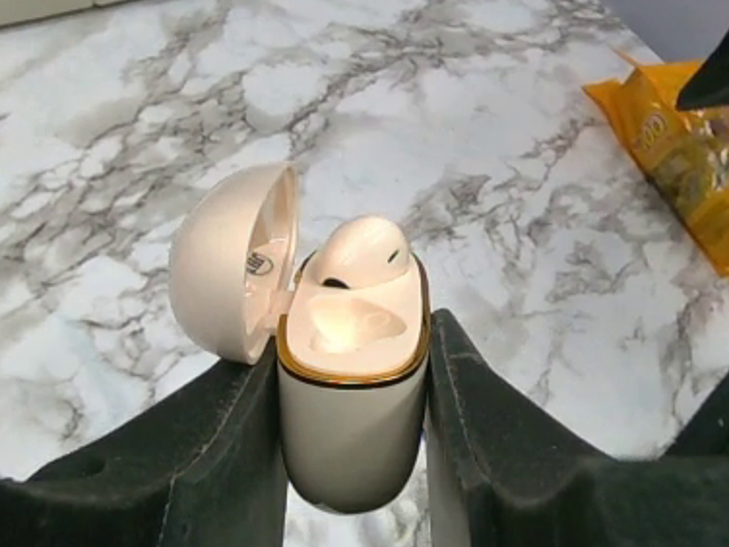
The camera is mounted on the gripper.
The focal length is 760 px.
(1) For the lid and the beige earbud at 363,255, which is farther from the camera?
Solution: the beige earbud
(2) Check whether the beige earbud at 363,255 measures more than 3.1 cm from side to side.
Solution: no
